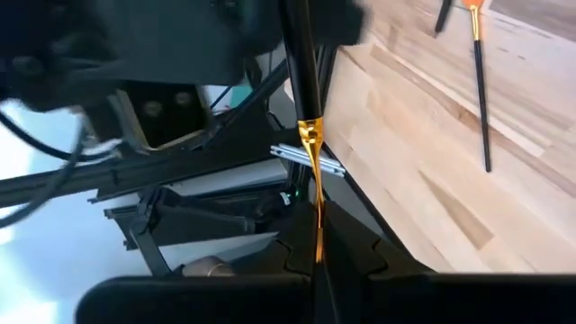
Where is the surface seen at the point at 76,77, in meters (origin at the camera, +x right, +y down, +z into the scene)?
(-0.073, -0.028, 0.097)

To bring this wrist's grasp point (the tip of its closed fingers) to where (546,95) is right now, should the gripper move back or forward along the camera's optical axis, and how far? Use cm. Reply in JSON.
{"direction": "forward", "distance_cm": 12.7}

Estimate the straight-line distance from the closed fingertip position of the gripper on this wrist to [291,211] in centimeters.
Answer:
68.1

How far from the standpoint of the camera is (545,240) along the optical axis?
0.849ft

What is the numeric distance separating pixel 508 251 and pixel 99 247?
10.776 feet

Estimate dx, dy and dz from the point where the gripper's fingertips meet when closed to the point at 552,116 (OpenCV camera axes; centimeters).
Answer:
(20.1, -5.5, 12.7)

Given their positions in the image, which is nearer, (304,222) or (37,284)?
(304,222)

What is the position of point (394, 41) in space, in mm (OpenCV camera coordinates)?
(130, -154, 372)

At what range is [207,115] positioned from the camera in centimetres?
16.9

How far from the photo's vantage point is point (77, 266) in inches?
106.83

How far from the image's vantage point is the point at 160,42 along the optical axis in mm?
80

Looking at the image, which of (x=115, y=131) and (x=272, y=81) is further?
(x=272, y=81)

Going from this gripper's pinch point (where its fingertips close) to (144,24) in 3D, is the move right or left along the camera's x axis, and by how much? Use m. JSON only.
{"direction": "left", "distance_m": 0.051}

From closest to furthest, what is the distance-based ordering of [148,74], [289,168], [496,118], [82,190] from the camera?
[148,74] → [496,118] → [82,190] → [289,168]

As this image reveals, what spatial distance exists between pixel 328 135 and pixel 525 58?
1.198ft

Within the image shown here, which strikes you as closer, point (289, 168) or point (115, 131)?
point (115, 131)

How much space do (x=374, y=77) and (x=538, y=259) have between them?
11.21 inches

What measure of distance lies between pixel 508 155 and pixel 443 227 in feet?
0.420

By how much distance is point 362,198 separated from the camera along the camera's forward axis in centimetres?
52.0

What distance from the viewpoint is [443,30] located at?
307 mm

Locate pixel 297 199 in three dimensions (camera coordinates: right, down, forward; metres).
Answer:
(0.011, 0.102, 0.786)

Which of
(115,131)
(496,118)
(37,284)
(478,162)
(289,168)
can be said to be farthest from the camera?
(37,284)

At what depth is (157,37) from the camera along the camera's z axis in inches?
3.15

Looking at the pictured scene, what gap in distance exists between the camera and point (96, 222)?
8.773ft

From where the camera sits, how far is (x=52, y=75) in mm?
95

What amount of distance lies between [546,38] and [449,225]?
0.711ft

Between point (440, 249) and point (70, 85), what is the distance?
0.411m
